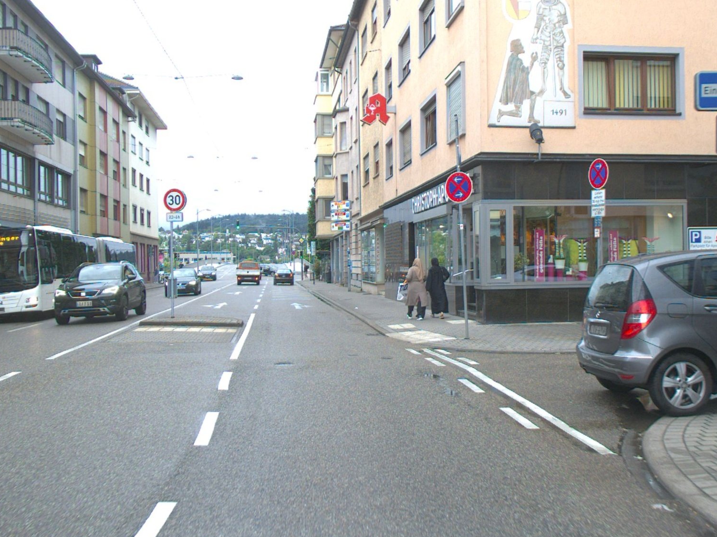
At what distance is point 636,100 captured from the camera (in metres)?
18.8

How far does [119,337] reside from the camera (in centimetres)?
1574

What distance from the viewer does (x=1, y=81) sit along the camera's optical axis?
35.3 meters

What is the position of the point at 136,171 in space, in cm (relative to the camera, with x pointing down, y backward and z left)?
(-839, -7034, 2007)

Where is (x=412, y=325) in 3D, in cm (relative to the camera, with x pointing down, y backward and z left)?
(130, -1824, -129)

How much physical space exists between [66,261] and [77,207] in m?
23.1

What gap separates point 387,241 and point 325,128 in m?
30.4

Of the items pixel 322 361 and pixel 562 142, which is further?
pixel 562 142

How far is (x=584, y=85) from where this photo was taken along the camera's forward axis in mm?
18137

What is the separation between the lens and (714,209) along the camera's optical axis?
18608mm

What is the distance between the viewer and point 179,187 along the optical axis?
810 inches

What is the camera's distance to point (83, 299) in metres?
21.1

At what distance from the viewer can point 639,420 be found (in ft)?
23.8

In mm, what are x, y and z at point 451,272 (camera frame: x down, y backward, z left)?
(107, -20350, -2471)

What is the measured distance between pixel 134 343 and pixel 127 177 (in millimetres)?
53447

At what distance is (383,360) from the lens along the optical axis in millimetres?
12057

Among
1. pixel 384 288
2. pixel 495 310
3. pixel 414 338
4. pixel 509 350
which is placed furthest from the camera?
pixel 384 288

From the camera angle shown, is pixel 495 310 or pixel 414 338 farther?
pixel 495 310

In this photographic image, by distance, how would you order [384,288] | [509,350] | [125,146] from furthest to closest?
[125,146]
[384,288]
[509,350]

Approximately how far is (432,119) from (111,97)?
39997 mm

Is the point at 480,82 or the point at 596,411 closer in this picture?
the point at 596,411

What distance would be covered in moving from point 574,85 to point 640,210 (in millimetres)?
3639

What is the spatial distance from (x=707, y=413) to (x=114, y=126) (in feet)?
191
